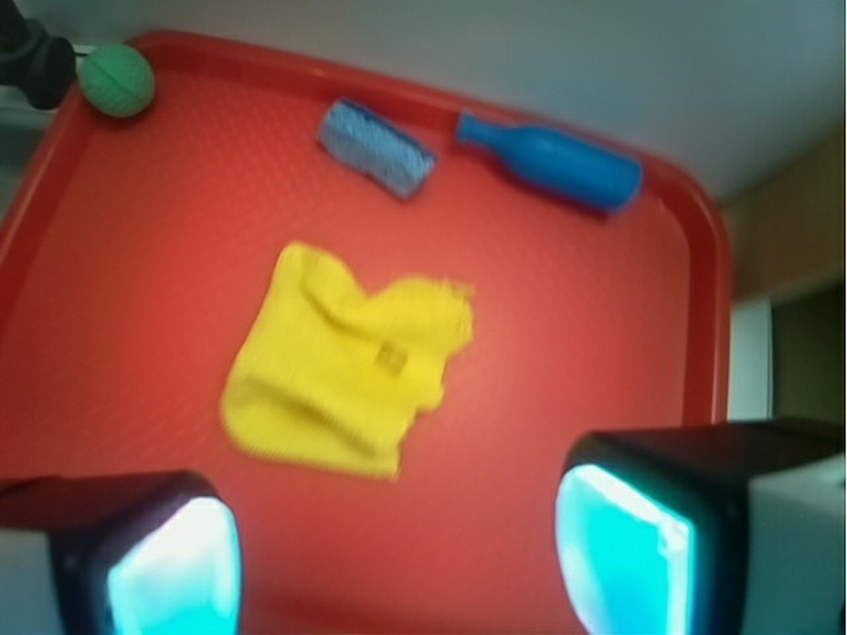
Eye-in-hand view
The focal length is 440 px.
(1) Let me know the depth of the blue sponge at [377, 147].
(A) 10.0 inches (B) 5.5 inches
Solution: A
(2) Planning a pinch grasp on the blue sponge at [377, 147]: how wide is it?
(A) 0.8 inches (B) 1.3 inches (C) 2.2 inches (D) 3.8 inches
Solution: B
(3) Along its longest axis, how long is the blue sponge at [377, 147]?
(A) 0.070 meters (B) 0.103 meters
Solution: A
